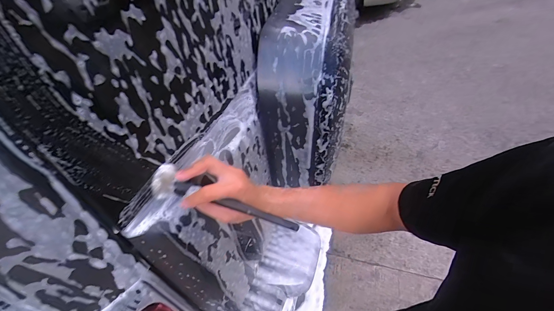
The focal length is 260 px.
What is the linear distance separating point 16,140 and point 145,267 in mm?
248

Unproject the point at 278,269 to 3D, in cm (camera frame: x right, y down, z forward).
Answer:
(0.7, 39.8, 88.9)

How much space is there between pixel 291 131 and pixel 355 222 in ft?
0.989

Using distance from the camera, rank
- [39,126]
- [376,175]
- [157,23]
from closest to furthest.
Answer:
1. [39,126]
2. [157,23]
3. [376,175]

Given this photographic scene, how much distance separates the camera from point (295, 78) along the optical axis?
1.917 feet

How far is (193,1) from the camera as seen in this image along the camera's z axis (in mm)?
372

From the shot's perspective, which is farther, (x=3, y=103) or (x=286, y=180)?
(x=286, y=180)

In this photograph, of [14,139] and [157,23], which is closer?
[14,139]

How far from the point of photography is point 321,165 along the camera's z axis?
752 millimetres

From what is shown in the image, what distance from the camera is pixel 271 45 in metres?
0.569

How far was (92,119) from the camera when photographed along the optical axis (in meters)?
0.269

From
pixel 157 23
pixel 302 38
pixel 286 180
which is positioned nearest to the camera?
pixel 157 23

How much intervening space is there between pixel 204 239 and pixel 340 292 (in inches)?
48.28

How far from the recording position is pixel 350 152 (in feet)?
6.691

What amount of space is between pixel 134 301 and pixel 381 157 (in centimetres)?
193.2

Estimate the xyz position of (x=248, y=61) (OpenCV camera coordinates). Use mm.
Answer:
(-62, -205, 556)

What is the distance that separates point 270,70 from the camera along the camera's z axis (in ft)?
1.930

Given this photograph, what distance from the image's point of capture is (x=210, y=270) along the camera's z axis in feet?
1.625

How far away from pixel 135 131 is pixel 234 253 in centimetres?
37.6

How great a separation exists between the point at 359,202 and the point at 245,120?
0.272 metres

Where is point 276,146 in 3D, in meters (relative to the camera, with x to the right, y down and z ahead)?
(-0.002, -0.025, 0.704)

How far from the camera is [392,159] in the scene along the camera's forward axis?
1972mm

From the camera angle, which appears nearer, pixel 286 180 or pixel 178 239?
pixel 178 239
